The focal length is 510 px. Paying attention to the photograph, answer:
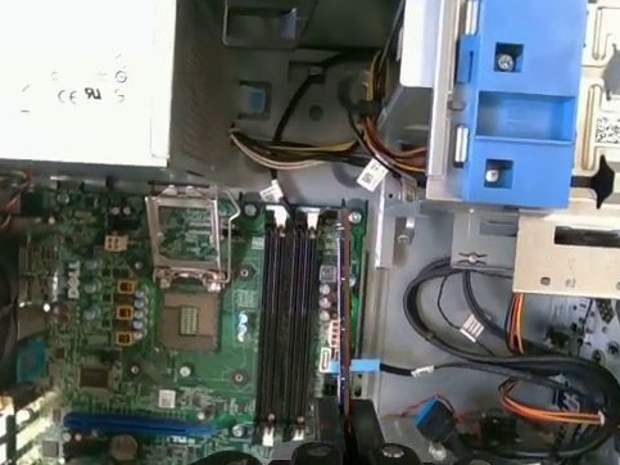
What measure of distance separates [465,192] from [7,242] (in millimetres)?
259

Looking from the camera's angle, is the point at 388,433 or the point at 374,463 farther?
the point at 388,433

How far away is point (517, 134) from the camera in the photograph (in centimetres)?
19.8

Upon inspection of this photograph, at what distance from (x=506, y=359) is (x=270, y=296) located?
164 mm

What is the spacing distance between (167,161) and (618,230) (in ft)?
0.606

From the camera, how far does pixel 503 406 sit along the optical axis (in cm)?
36.0

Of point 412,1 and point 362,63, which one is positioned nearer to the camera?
point 412,1

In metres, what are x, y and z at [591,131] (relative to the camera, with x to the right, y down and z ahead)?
(0.112, -0.040, 0.202)

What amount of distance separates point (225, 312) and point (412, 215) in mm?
146

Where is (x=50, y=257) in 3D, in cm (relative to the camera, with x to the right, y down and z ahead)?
(-18.4, 1.8, 35.8)

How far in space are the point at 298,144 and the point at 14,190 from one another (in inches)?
7.20

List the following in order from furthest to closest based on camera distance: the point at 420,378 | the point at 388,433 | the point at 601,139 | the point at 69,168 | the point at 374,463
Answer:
the point at 420,378 → the point at 388,433 → the point at 69,168 → the point at 601,139 → the point at 374,463

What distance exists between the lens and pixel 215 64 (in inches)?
11.10

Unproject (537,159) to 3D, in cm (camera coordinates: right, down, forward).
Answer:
(8.6, -2.7, 19.3)

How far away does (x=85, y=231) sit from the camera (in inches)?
14.02

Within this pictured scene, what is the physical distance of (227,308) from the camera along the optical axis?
35.5 centimetres

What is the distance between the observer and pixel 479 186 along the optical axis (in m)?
0.194

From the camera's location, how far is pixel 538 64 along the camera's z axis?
0.630ft

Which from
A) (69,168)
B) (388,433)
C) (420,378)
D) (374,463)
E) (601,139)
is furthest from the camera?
(420,378)

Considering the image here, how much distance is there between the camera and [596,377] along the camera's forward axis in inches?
11.50

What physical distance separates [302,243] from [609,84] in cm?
20.1

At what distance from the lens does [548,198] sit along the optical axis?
0.193 metres

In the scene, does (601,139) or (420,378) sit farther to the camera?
(420,378)
